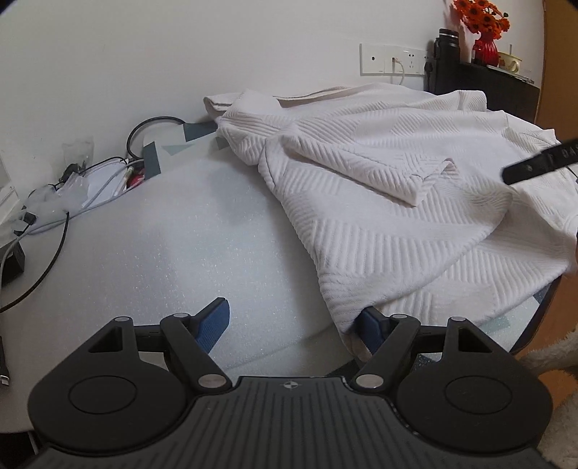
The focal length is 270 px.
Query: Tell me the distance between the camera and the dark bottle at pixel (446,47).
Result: 57.0 centimeters.
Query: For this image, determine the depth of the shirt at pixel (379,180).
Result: 23.1 centimeters.
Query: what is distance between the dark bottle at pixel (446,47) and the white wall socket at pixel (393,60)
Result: 20.8 centimeters.
